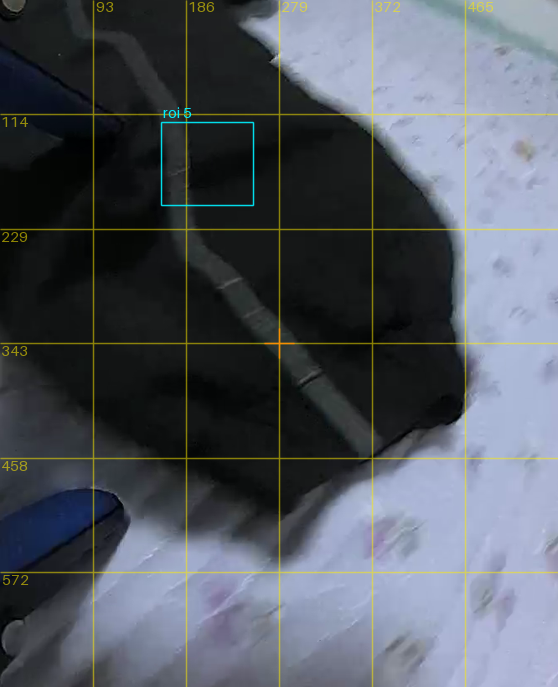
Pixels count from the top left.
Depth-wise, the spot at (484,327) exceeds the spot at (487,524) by 6.1 cm.
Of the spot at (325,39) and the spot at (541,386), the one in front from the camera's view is the spot at (541,386).
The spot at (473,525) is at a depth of 12.3 cm.
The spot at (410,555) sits 11.3 cm from the camera.
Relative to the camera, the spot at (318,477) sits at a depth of 11.6 cm.
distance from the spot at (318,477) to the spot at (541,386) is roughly 10.4 cm
